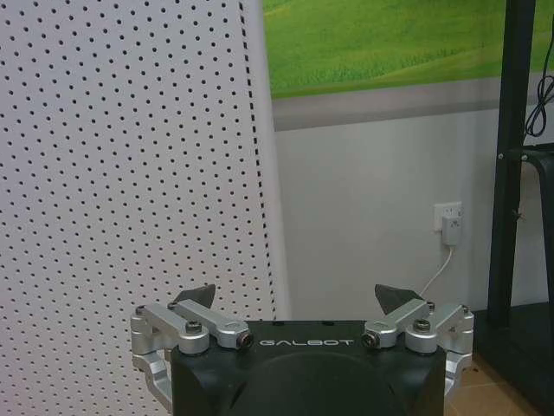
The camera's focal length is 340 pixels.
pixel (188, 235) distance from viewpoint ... 0.444 meters.
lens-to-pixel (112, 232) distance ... 0.436 meters.
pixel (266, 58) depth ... 0.424 meters.
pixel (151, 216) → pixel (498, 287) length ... 0.935 meters.
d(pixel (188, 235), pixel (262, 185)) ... 0.117 meters.
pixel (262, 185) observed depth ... 0.444 meters.
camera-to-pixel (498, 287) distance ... 0.932 meters.
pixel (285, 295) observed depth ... 0.490 meters.
